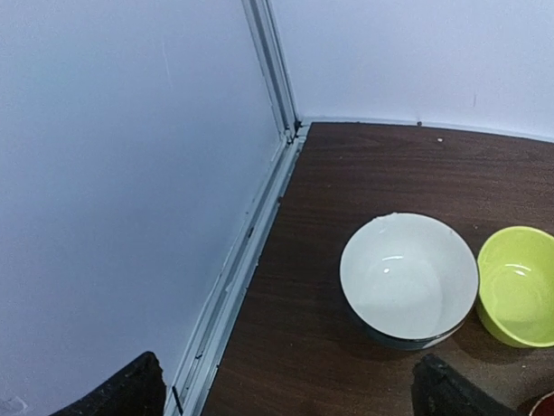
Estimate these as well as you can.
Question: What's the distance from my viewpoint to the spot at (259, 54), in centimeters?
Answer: The spot at (259, 54) sits 42.3 cm from the camera.

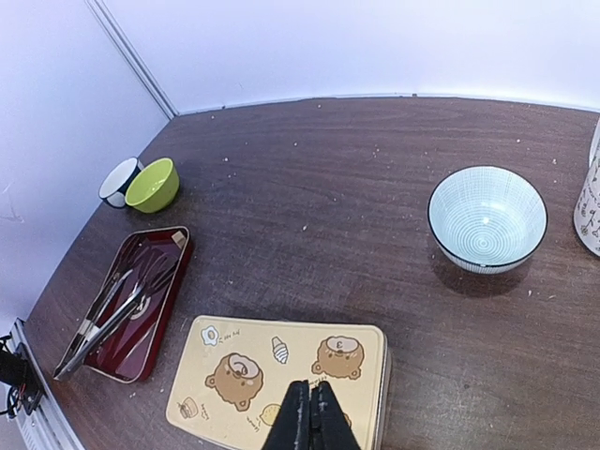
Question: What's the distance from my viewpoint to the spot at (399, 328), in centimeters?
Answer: The spot at (399, 328) sits 27.5 cm from the camera.

